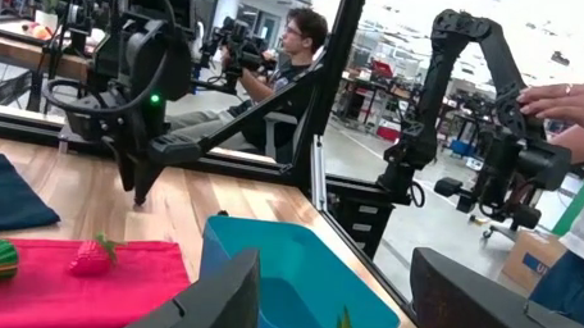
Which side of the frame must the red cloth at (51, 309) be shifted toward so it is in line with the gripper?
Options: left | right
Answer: right
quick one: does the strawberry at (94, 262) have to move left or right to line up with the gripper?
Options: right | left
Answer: right
